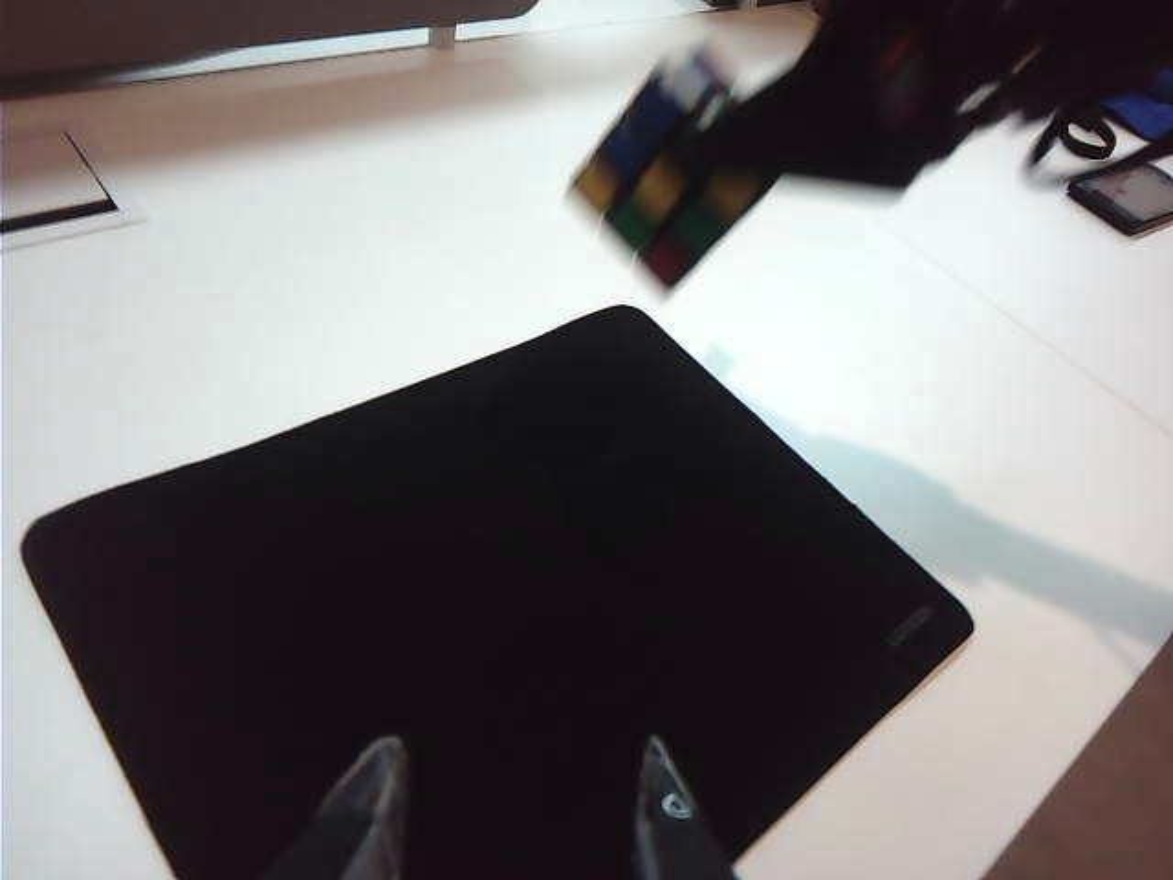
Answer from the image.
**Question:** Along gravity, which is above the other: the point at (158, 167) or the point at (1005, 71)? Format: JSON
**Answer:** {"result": "point at (1005, 71)"}

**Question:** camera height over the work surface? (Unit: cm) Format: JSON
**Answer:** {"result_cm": 34.4}

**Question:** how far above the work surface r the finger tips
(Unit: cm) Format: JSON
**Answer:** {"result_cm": 24.8}

